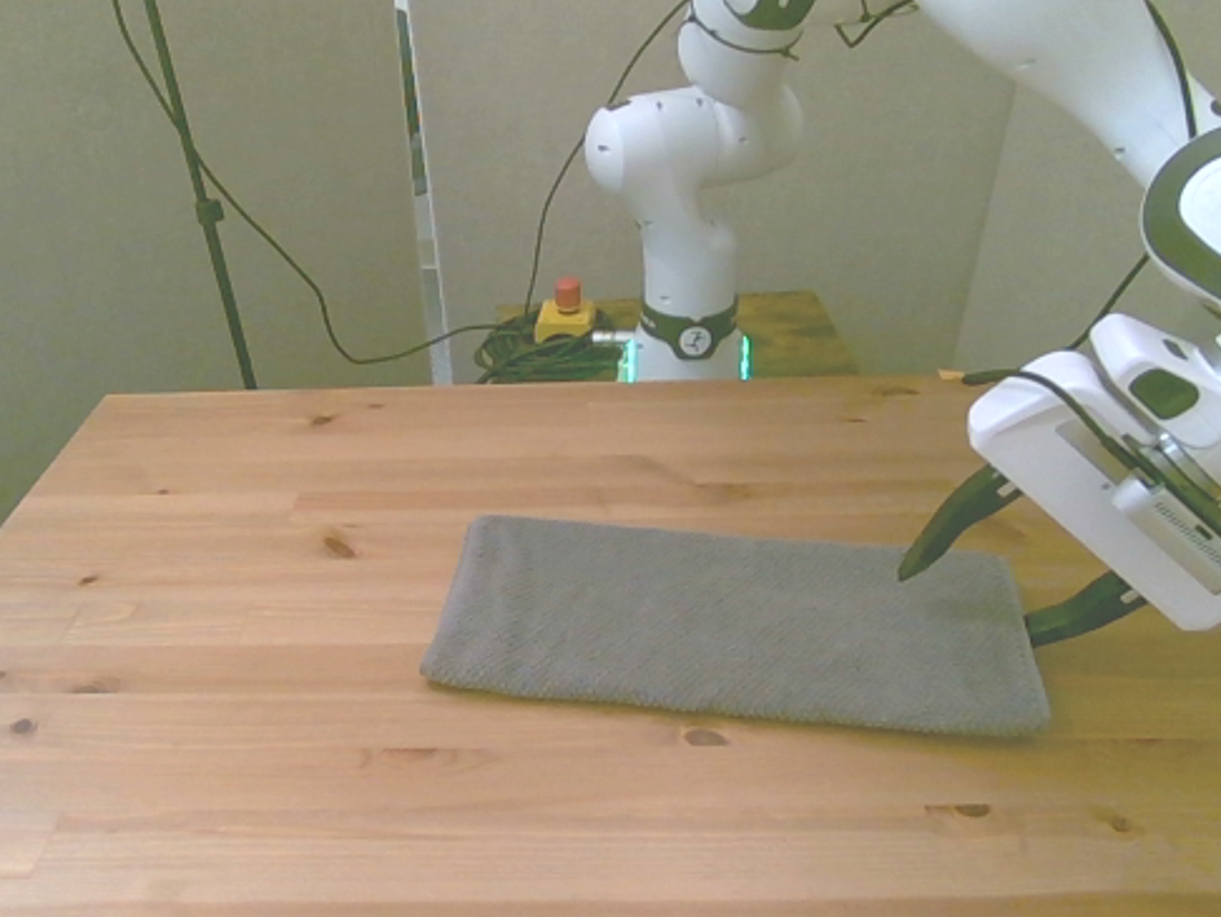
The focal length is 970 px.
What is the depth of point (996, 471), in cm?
58.4
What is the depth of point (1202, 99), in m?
0.63
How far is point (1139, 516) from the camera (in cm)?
56.4
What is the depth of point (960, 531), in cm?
60.5
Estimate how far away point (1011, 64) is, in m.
0.65
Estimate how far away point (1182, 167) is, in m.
0.53
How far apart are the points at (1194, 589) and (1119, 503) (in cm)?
7.4
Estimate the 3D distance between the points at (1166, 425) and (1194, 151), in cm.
15.0
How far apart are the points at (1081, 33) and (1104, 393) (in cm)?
25.8
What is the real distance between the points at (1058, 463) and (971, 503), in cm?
5.6
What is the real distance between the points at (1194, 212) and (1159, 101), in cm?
16.9
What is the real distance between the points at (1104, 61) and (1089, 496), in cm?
29.5
